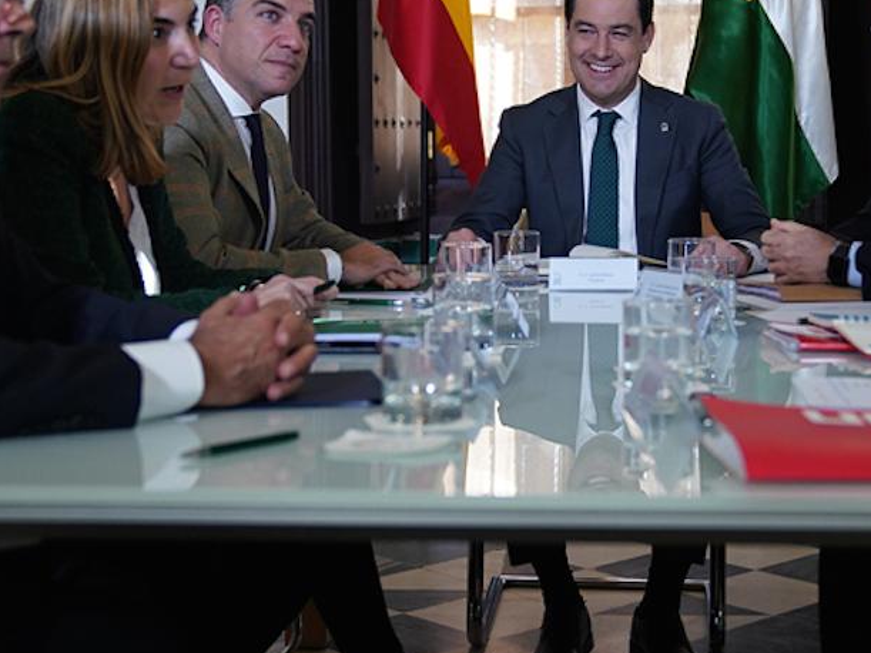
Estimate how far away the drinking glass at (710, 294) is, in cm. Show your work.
Endpoints: (707, 254), (707, 337)
True size ≈ 12.2 cm
Apparent size = 337 − 254 = 83 px
Focal length ≈ 1530 px
Depth = focal length × true size ÷ apparent size = 1530 × 12.2 ÷ 83 = 224.9 cm
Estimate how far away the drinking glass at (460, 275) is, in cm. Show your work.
Endpoints: (470, 239), (470, 312)
True size ≈ 12.0 cm
Apparent size = 312 − 239 = 73 px
Depth = focal length × true size ÷ apparent size = 1530 × 12.0 ÷ 73 = 251.5 cm
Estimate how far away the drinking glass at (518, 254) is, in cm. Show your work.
Endpoints: (518, 227), (518, 288)
True size ≈ 11.9 cm
Apparent size = 288 − 227 = 61 px
Depth = focal length × true size ÷ apparent size = 1530 × 11.9 ÷ 61 = 298.5 cm
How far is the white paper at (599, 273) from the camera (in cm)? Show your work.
Endpoints: (548, 275), (638, 275)
True size ≈ 17.3 cm
Apparent size = 638 − 548 = 90 px
Depth = focal length × true size ÷ apparent size = 1530 × 17.3 ÷ 90 = 294.1 cm
